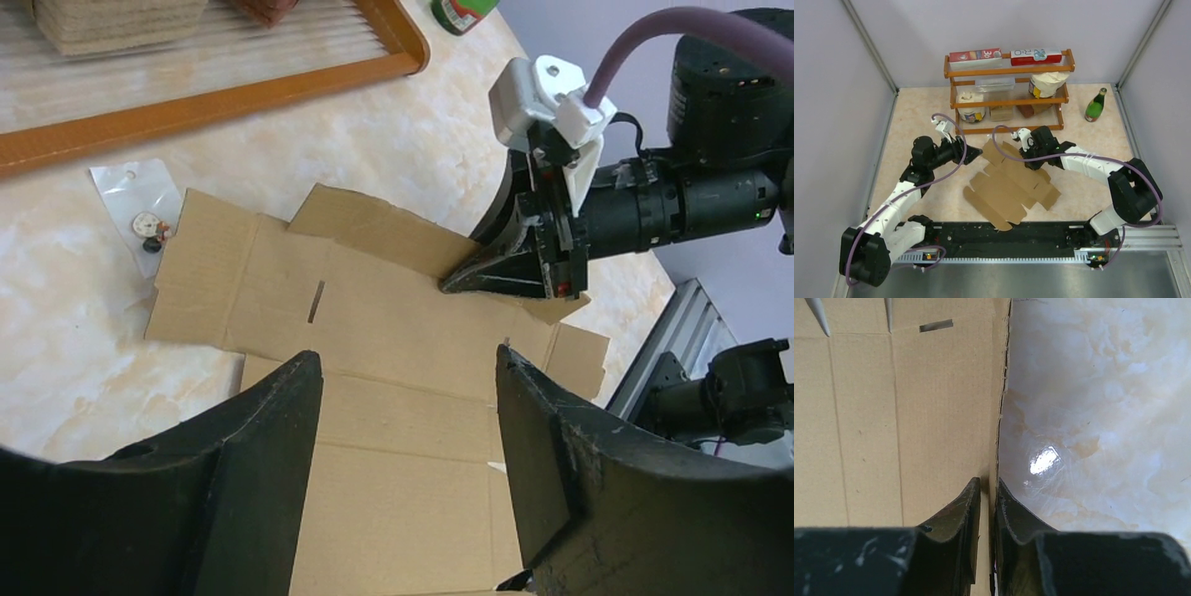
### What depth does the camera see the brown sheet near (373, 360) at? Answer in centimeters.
I'd say 36.0 cm.

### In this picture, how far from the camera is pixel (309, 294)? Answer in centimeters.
33.1 cm from the camera.

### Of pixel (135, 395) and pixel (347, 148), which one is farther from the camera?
Pixel (347, 148) sits farther back.

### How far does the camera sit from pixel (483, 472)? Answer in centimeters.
I'd say 39.2 cm.

